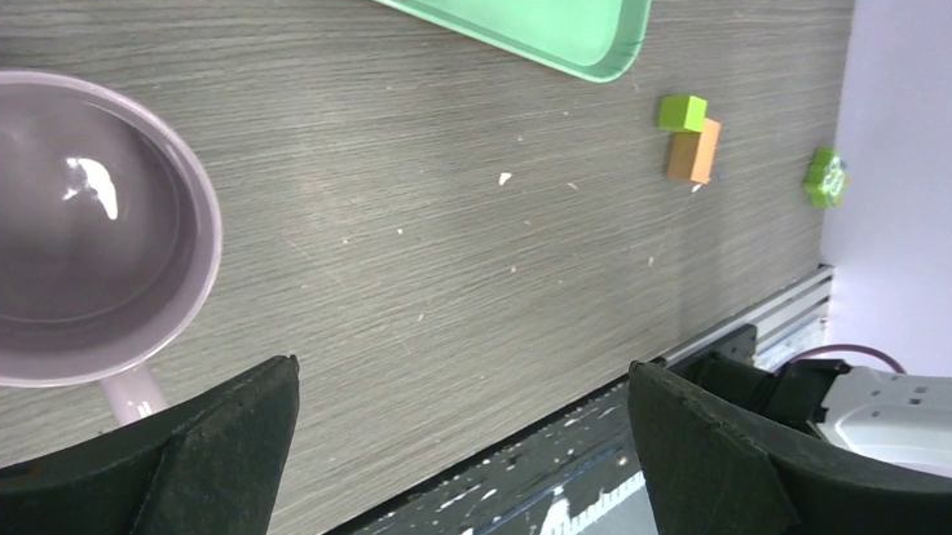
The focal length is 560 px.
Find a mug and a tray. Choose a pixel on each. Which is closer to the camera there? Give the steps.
Mug: pixel (73, 225), depth ≈ 22.8 cm
Tray: pixel (572, 27), depth ≈ 36.3 cm
Comparison: 22.8 < 36.3
Answer: mug
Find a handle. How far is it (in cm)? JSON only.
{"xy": [133, 393], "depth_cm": 18.7}
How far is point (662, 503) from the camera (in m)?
0.120
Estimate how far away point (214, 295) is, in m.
0.270
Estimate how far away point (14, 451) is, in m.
0.234
